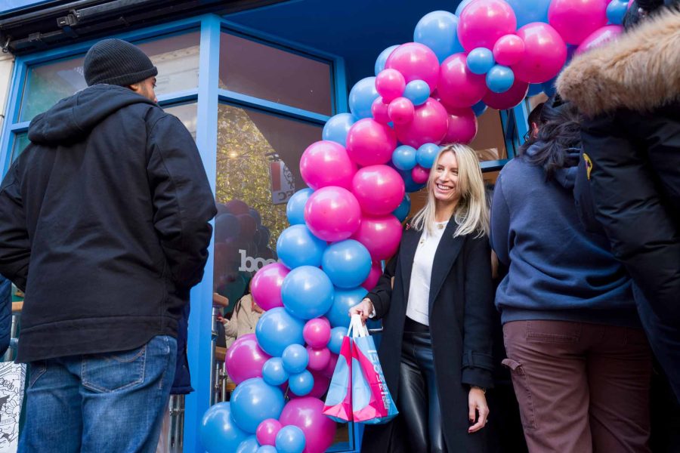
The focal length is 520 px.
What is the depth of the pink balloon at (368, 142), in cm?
284.0
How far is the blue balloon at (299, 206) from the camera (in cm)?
302.3
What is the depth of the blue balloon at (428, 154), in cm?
279.5
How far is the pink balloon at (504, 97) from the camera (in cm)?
292.8
